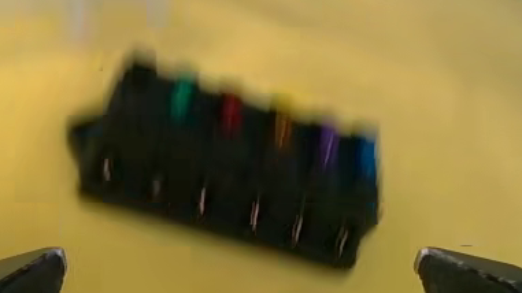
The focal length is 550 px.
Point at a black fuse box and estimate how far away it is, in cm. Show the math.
Position in the image: (215, 162)
Edges: (85, 117), (379, 201)
Apparent size = √((379 − 85)² + (201 − 117)²) = 306 px
True size ≈ 12.1 cm
Distance = focal length × true size ÷ apparent size = 550 × 12.1 ÷ 306 = 21.7 cm
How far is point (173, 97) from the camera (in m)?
0.211
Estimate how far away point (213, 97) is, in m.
0.217
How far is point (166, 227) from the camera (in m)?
0.218
